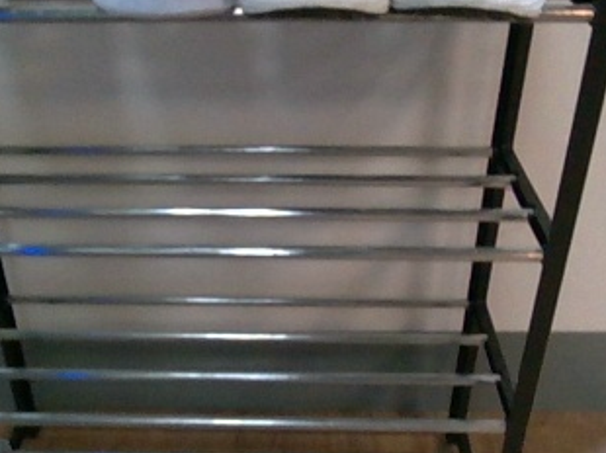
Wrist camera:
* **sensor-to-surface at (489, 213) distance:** 643 millimetres
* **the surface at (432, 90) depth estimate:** 689 millimetres
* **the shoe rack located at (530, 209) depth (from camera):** 585 millimetres
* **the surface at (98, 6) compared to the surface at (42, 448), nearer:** The surface at (98, 6)
